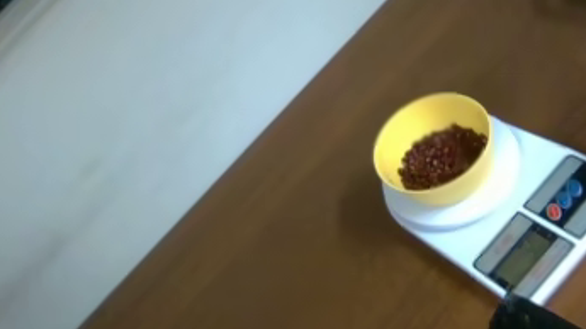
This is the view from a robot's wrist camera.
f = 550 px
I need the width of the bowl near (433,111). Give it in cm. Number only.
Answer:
11.4
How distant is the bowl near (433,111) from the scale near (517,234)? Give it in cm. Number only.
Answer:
15.1
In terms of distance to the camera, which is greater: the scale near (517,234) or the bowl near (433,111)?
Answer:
bowl
